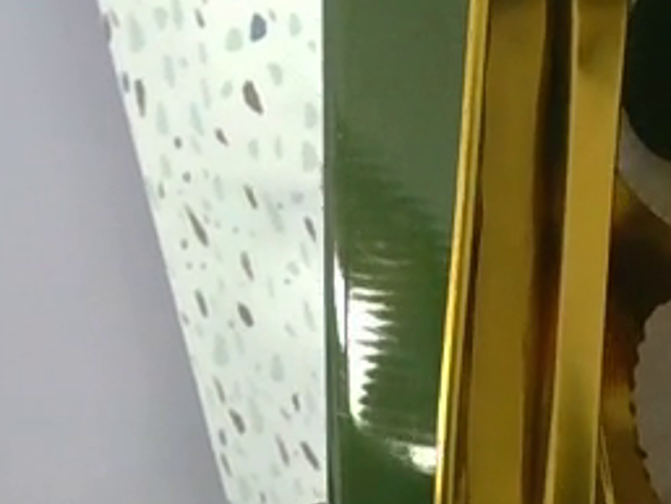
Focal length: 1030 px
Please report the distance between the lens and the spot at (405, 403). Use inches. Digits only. 3.7
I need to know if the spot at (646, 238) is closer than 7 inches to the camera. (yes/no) no
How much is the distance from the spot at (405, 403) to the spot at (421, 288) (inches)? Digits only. 0.4
